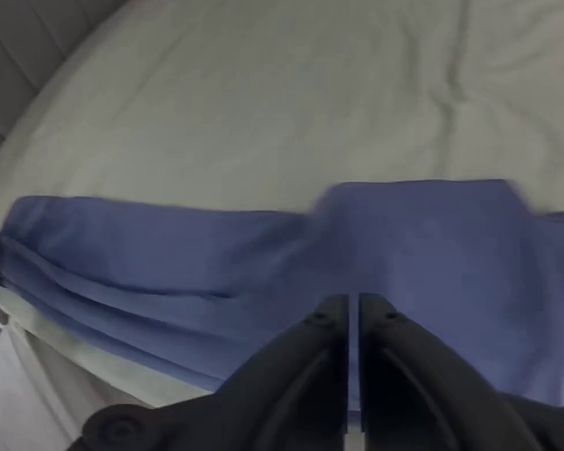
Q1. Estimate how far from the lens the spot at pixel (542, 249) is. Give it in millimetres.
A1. 184 mm, roughly.

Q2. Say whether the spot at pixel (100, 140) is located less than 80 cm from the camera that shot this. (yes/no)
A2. Yes.

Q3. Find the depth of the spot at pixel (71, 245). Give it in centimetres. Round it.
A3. The spot at pixel (71, 245) sits about 35 cm away.

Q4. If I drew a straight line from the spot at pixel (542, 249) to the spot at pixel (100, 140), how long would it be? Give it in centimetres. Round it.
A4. Around 55 cm.

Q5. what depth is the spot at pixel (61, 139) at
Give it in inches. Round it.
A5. Approximately 20 in.

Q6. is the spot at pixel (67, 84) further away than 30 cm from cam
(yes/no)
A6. Yes.

